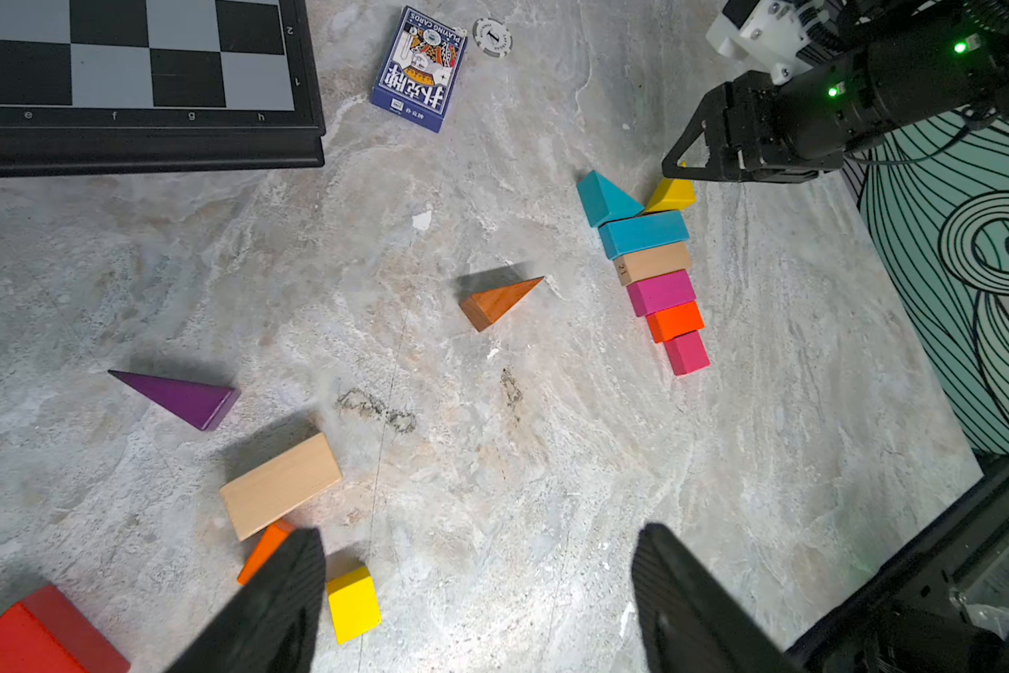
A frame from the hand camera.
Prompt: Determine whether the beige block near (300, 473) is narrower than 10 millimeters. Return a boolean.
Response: False

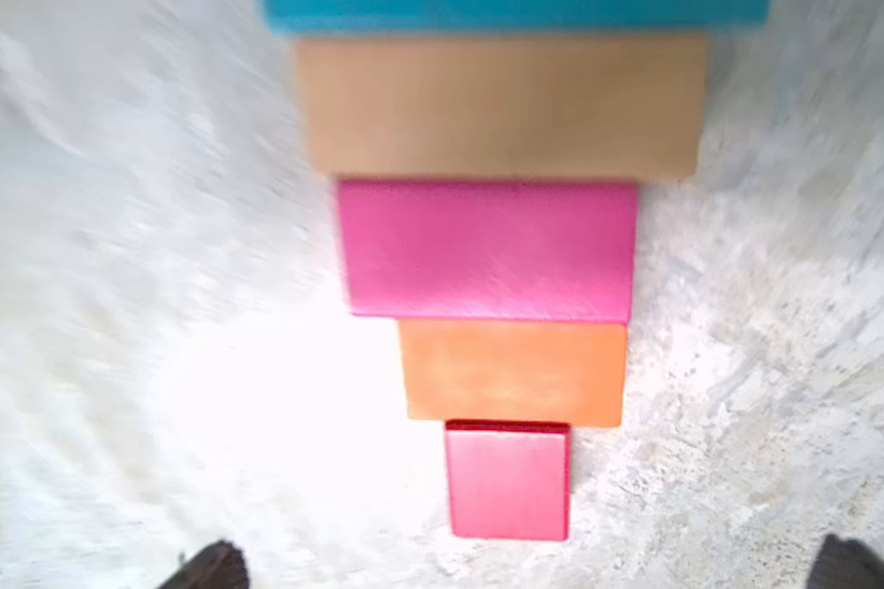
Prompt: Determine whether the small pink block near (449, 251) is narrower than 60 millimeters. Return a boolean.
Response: True

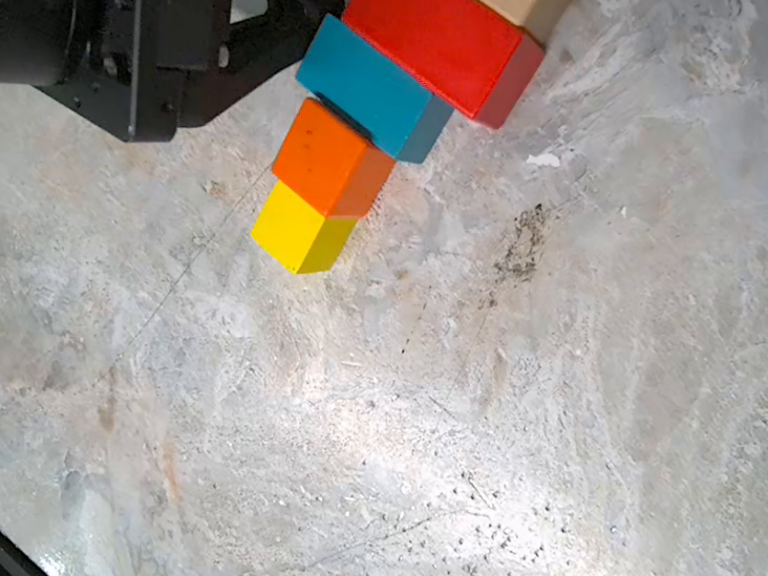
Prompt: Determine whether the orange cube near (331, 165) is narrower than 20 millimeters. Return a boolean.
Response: False

